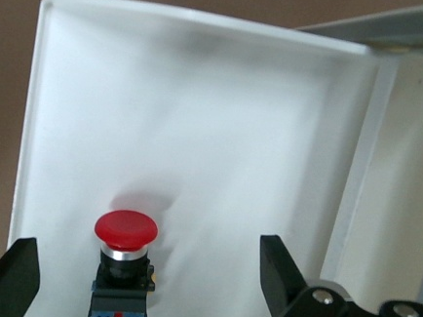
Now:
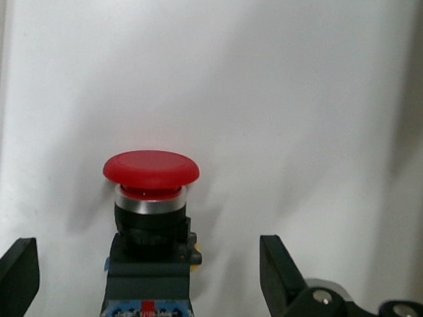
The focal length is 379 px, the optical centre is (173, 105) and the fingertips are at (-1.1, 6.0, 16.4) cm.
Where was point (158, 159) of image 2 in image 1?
[131, 223]
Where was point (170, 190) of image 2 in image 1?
[137, 246]
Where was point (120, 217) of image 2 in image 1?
[104, 259]
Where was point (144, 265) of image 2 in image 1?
[117, 291]
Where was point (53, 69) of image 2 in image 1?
[62, 153]
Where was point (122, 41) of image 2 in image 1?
[112, 137]
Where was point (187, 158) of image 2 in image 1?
[150, 219]
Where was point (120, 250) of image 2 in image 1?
[102, 280]
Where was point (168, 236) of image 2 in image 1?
[134, 273]
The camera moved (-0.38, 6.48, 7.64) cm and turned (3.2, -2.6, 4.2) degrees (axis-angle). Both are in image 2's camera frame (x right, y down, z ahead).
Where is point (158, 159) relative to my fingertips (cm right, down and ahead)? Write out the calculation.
Match in image 1: (131, 223)
Lens distortion: small
With the camera's turn undone = (131, 223) rotated by (-3.2, 2.6, -4.2) degrees = (157, 248)
Disparity in y = 248 − 159 = 89 px
Pixels from centre = 248 − 105 = 143 px
Depth = (focal length × move down − pixels from centre × move ahead) / disparity = (379 × 6.48 − 143 × 7.64) / 89 = (2455.92 − 1092.52) / 89 = 1363.4 / 89 = 15.3 cm
Right of the camera = (x − centre x) × depth / focal length = (158 − 173) × 15.3 / 379 = -0.6 cm
Down from the camera = (y − centre y) × depth / focal length = (159 − 105) × 15.3 / 379 = 2.2 cm
From the fingertips = (right, down, depth) − fingertips = (-0.6, 2.2, 15.3) − (-1.1, 6.0, 16.4) = (0.5, -3.8, -1.1) cm
Would the fingertips close on that exact spot? no
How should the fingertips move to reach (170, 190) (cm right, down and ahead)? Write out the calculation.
Match in image 1: (137, 246)
Lens distortion: small
With the camera's turn undone = (137, 246) rotated by (-3.2, 2.6, -4.2) degrees = (165, 272)
Disparity in y = 272 − 190 = 82 px
Pixels from centre = 272 − 105 = 167 px
Depth = (focal length × move down − pixels from centre × move ahead) / disparity = (379 × 6.48 − 167 × 7.64) / 82 = (2455.92 − 1275.88) / 82 = 1180.04 / 82 = 14.4 cm
Right of the camera = (x − centre x) × depth / focal length = (170 − 173) × 14.4 / 379 = -0.1 cm
Down from the camera = (y − centre y) × depth / focal length = (190 − 105) × 14.4 / 379 = 3.2 cm
From the fingertips = (right, down, depth) − fingertips = (-0.1, 3.2, 14.4) − (-1.1, 6.0, 16.4) = (1.0, -2.8, -2.0) cm
Would the fingertips close on that exact spot? no
